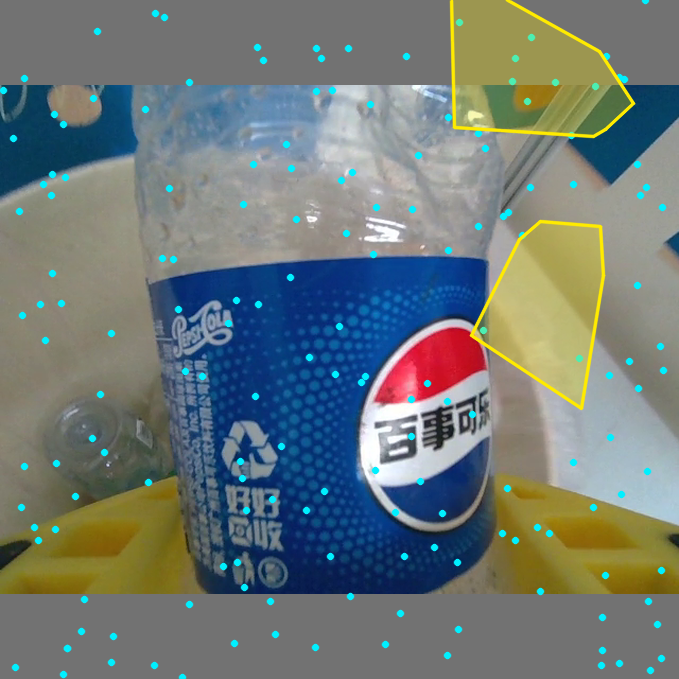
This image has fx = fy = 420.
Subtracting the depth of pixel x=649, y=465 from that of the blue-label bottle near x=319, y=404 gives -48.7 centimeters.
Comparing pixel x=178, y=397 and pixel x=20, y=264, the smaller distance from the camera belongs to pixel x=178, y=397.
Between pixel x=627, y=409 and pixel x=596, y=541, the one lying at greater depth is pixel x=627, y=409.
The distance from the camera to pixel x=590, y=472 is 51.5 centimeters.
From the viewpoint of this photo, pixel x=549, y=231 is 70.4 centimeters away.
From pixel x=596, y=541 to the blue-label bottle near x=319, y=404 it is 5.6 centimeters.
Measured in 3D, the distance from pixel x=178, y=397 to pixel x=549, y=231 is 77.1 centimeters.
